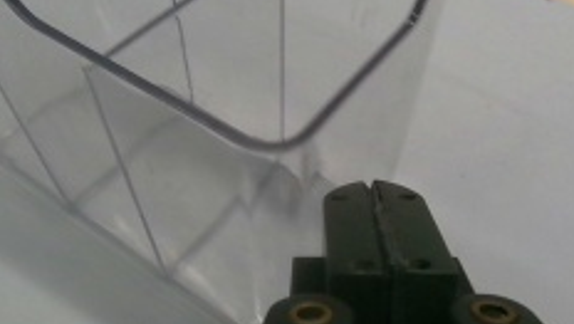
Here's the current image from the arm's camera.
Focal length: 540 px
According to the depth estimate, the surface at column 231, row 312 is 6 inches from the camera.
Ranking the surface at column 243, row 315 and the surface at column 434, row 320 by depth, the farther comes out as the surface at column 243, row 315.
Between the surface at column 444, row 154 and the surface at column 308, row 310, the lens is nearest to the surface at column 308, row 310.
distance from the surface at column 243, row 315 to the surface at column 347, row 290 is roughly 3 inches
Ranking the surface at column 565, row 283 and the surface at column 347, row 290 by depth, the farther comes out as the surface at column 565, row 283.
